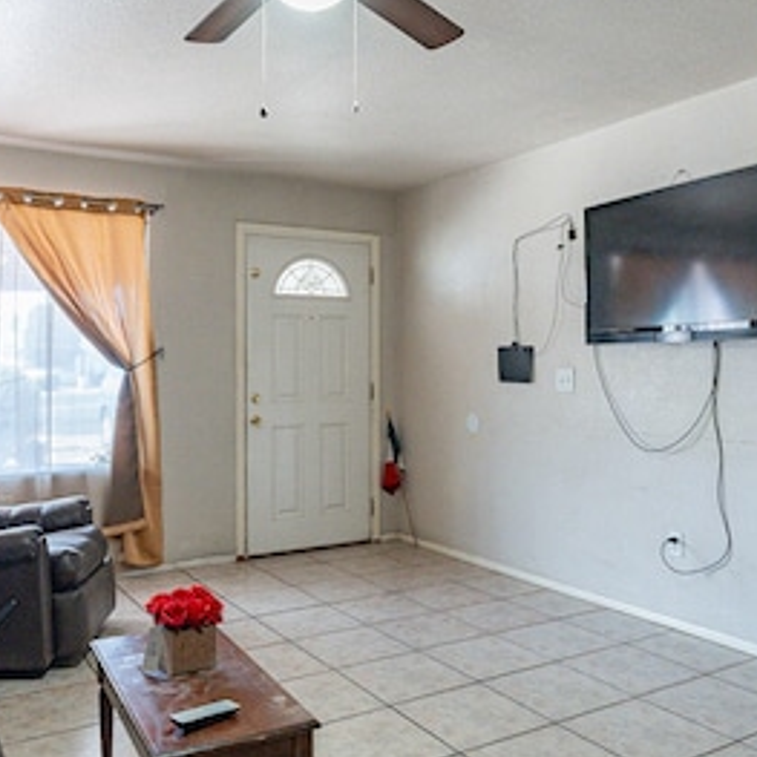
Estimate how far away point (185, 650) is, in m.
2.081
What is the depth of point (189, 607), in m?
2.084
